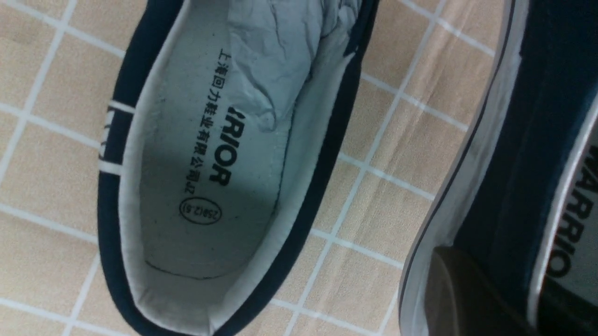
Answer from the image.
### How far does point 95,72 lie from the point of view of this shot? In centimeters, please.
Roughly 17.6 centimeters from the viewpoint.

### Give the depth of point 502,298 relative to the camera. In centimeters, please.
It's 9.2 centimeters away.

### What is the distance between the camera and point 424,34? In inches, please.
Approximately 8.0 inches.

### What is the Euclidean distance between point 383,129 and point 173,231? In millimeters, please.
108 millimeters

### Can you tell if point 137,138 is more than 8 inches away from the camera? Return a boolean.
false

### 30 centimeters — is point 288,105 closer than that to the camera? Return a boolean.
true

